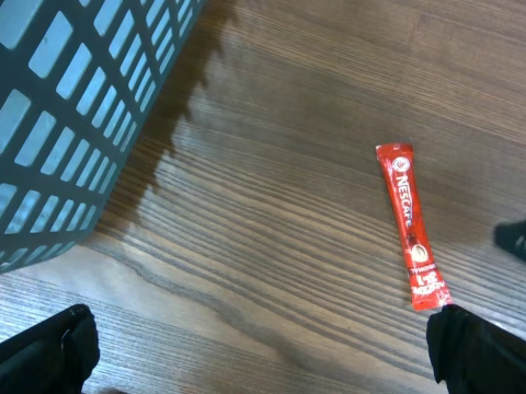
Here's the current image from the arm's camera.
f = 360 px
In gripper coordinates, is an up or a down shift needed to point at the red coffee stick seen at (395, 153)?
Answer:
Down.
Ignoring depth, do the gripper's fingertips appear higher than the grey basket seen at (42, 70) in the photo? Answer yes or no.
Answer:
No.
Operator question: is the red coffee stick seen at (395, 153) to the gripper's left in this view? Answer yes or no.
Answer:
No.
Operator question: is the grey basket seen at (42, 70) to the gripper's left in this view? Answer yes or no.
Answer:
Yes.
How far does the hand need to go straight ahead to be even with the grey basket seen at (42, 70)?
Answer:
8.6cm.
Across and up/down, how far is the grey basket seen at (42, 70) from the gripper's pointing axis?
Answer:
Left 9.5cm, then up 5.5cm.
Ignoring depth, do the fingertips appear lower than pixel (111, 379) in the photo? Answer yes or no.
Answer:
No.
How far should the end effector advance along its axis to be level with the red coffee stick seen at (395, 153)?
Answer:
24.6cm.
